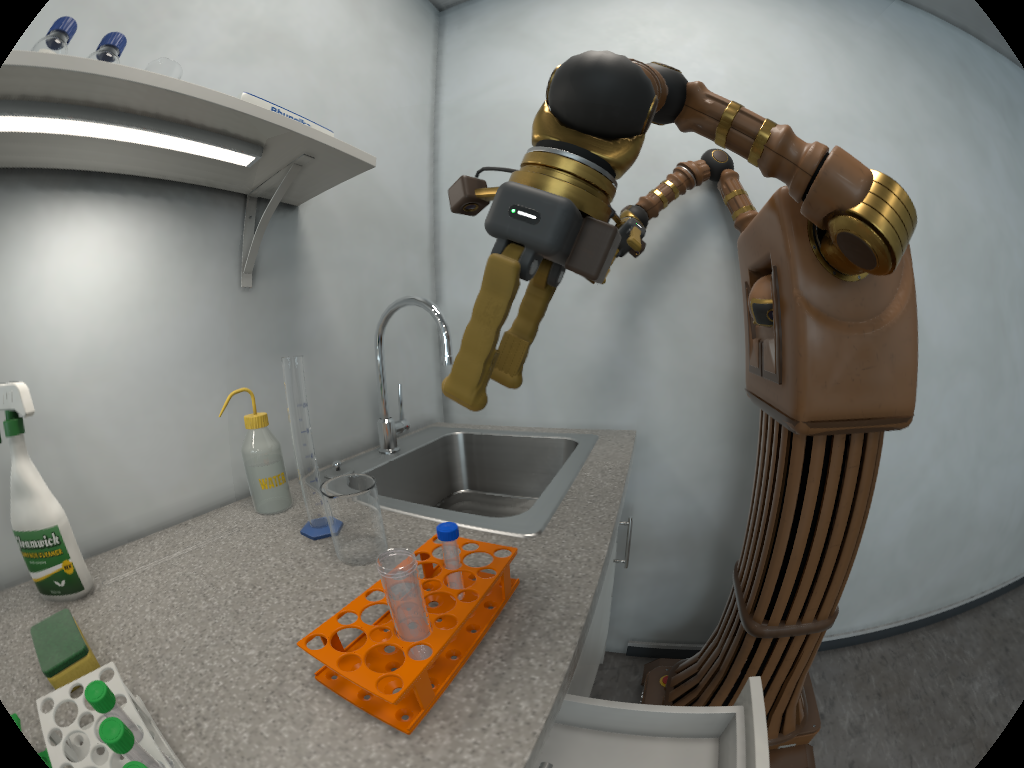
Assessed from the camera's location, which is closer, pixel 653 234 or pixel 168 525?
pixel 168 525

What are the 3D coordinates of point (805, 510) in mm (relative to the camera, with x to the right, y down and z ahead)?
(460, 198, 413)

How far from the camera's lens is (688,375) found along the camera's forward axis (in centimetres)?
89.1

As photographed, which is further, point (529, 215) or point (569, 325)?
point (569, 325)

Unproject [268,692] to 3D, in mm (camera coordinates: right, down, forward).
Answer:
(-191, 242, 163)

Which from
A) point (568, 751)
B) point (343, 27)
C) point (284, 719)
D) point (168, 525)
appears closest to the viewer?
point (284, 719)

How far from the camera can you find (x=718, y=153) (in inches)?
26.56

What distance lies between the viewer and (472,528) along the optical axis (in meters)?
0.466

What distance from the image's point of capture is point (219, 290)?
0.484 meters

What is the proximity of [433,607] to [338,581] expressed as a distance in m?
0.122

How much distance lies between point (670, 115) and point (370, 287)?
0.776 m

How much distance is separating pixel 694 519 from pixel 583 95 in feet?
3.519

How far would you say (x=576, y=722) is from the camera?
35.4cm

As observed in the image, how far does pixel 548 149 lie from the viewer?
179 millimetres

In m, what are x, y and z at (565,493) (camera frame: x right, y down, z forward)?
(0.086, 0.177, 0.564)

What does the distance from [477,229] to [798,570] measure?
1.194 m

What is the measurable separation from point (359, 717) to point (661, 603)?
1.140 meters

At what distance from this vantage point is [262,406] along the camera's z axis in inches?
22.96

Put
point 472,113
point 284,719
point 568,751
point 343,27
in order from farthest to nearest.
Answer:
point 472,113, point 343,27, point 568,751, point 284,719

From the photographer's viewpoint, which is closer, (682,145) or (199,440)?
(199,440)

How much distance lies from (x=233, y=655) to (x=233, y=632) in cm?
3.5

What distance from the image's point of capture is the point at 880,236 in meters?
0.215

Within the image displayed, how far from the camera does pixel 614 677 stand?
949 millimetres
